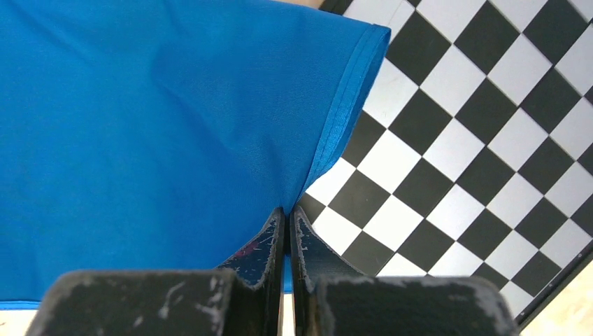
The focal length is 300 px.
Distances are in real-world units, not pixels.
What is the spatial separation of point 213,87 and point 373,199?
0.457ft

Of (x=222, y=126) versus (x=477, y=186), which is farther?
(x=477, y=186)

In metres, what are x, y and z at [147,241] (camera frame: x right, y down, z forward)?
(-0.111, 0.053, 0.223)

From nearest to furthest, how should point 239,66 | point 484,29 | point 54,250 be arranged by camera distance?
point 239,66 < point 484,29 < point 54,250

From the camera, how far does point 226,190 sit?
0.203 meters

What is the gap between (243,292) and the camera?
1.42 inches

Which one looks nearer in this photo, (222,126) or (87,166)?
(222,126)

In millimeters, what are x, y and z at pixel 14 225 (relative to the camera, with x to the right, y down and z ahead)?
(-211, 41, 223)

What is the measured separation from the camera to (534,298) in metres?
0.275

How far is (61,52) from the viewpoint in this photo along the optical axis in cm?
19.3

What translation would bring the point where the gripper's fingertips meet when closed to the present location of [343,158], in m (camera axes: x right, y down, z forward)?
(0.038, -0.029, 0.071)

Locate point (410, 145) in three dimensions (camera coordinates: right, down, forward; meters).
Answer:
(0.084, -0.018, 0.222)

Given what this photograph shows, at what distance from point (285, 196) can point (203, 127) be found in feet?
0.265

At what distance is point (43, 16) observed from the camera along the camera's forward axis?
18.3cm

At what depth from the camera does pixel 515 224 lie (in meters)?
0.251

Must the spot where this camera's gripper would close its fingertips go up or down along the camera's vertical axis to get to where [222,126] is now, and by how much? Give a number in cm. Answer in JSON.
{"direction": "up", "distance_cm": 4.8}

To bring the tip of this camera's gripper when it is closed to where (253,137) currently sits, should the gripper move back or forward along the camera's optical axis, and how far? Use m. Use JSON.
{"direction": "forward", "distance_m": 0.027}

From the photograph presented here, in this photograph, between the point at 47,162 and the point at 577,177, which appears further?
the point at 577,177

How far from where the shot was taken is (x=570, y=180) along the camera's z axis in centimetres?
24.5

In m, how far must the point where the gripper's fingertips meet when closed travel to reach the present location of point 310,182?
0.018

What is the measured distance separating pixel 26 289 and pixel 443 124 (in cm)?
34.4

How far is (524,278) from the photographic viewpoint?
267 mm

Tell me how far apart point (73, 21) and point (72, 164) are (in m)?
0.095

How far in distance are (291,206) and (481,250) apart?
19.6 cm

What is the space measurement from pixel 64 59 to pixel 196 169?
0.109m

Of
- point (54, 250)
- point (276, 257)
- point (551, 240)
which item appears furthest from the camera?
point (551, 240)

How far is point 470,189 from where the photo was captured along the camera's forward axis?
237 mm
